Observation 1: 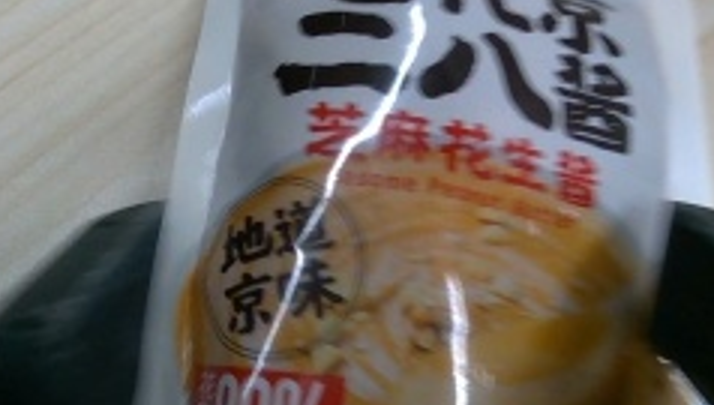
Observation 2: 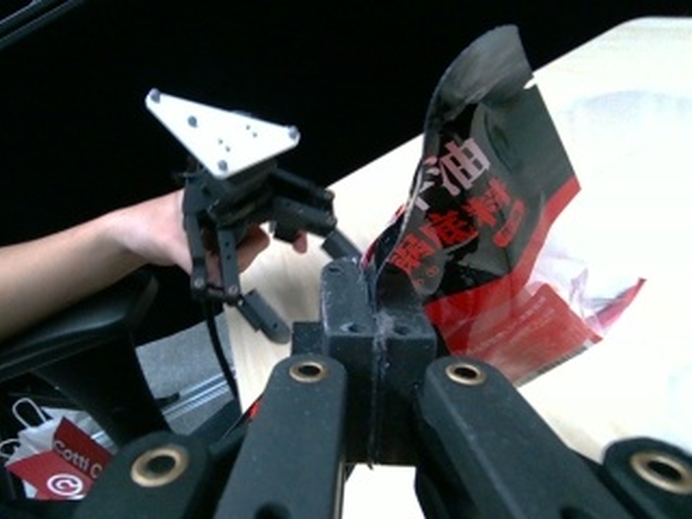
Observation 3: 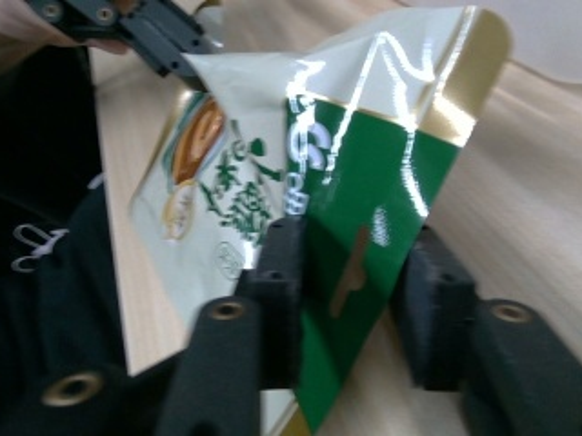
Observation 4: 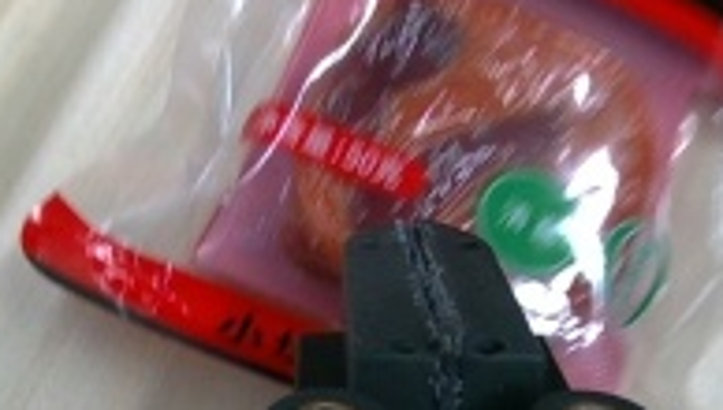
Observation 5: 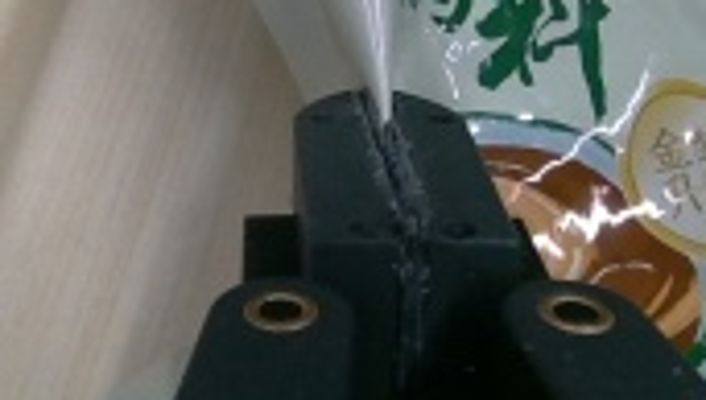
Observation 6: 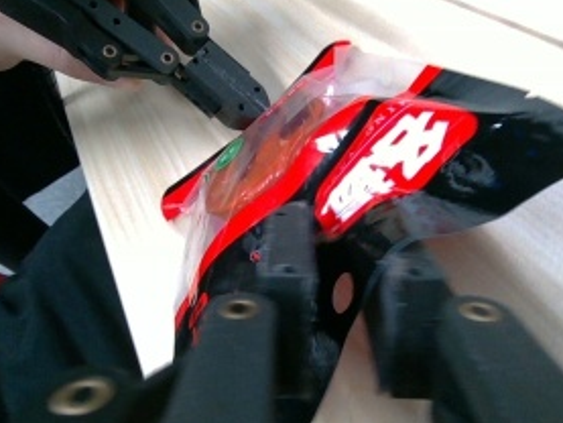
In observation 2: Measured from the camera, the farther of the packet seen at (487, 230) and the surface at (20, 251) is the surface at (20, 251).
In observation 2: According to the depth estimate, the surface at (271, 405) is 65 mm from the camera.
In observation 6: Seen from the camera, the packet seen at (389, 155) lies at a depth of 94 mm.
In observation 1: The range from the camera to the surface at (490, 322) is 86 mm.
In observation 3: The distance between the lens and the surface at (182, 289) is 182 mm.
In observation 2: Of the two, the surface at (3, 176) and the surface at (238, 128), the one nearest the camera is the surface at (238, 128).
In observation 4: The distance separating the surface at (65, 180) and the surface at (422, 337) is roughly 86 mm.
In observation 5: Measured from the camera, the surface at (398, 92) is 102 mm away.
